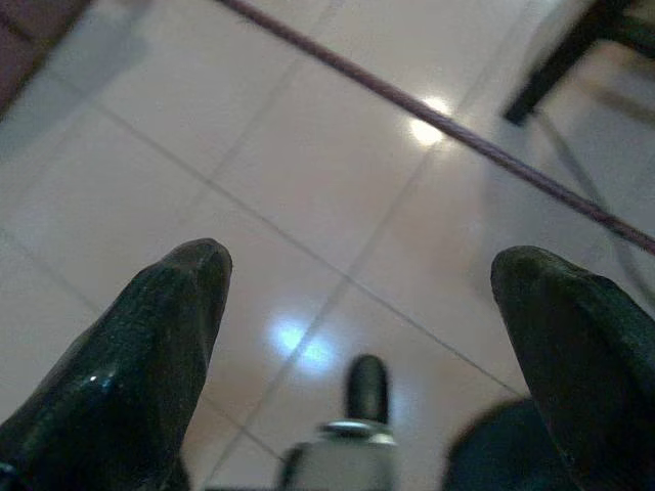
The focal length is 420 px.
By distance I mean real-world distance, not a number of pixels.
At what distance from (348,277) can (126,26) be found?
2.221ft

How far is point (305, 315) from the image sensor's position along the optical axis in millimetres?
663

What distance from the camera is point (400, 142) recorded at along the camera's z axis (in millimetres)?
692

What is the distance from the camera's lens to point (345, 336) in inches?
25.60

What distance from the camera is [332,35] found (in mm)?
741

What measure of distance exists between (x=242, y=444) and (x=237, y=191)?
0.411 m

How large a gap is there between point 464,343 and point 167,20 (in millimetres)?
815

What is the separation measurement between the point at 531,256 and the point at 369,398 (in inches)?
21.39

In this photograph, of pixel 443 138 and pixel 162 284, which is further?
pixel 443 138

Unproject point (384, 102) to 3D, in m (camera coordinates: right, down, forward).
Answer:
(0.100, -0.236, 0.707)

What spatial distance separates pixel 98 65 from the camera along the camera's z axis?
0.821m

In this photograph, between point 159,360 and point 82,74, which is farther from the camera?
point 82,74

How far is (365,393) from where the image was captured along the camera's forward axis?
59.1 centimetres

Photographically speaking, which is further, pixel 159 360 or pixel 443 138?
pixel 443 138

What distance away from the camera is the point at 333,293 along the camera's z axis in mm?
664

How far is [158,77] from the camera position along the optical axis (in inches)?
31.37

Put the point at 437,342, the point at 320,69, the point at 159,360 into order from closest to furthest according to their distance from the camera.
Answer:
the point at 159,360
the point at 437,342
the point at 320,69

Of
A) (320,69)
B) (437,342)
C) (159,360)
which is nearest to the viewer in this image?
(159,360)

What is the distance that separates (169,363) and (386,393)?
59.2 cm

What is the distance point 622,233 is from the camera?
63.1 centimetres

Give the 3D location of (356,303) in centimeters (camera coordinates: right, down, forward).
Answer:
(4.9, 10.1, 65.7)

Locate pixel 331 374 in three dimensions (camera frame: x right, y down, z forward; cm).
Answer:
(0.8, 21.2, 64.2)

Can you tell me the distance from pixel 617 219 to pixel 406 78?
40.9cm
